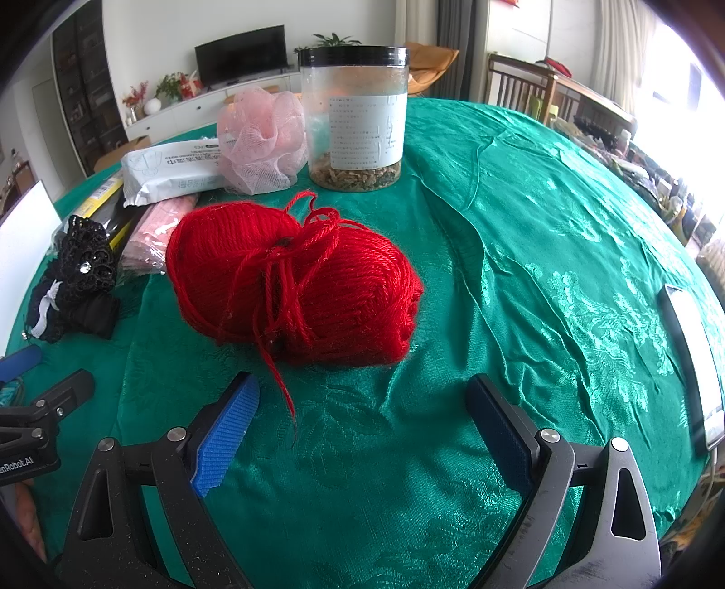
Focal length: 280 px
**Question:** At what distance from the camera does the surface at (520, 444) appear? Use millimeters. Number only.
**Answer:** 65

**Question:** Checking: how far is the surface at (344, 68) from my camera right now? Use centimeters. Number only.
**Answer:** 14.3

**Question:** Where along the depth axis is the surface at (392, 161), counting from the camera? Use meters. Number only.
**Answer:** 0.209

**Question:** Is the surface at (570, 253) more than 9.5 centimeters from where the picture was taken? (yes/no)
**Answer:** Yes

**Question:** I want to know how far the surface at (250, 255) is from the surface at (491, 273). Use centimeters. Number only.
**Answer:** 13.9

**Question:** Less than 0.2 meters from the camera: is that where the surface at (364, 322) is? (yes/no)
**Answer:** Yes

